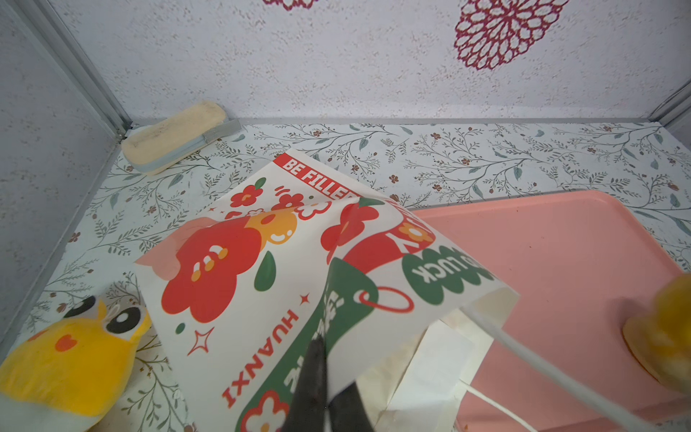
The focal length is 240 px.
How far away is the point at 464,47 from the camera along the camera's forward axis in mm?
440

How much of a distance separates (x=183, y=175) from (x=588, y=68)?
789 millimetres

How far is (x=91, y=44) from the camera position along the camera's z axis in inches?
16.21

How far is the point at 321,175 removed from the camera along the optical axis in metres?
0.221

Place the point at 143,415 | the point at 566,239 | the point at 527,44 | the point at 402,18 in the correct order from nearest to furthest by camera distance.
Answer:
the point at 143,415, the point at 566,239, the point at 402,18, the point at 527,44

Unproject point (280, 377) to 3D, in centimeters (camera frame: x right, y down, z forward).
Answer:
(-1.7, 6.0, 9.6)

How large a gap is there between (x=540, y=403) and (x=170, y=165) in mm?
602

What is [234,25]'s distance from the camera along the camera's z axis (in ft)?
1.308

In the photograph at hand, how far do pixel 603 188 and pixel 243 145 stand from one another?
0.648 meters

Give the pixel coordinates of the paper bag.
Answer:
(299, 262)

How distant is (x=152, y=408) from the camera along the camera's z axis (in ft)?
0.847

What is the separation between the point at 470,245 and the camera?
35.9cm

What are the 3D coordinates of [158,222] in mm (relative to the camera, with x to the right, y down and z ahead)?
(-256, 12, 376)

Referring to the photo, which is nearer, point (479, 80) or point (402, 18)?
point (402, 18)

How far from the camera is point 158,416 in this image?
255 millimetres

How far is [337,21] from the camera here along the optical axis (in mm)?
401

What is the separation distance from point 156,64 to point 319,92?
0.301m

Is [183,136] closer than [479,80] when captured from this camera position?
Yes
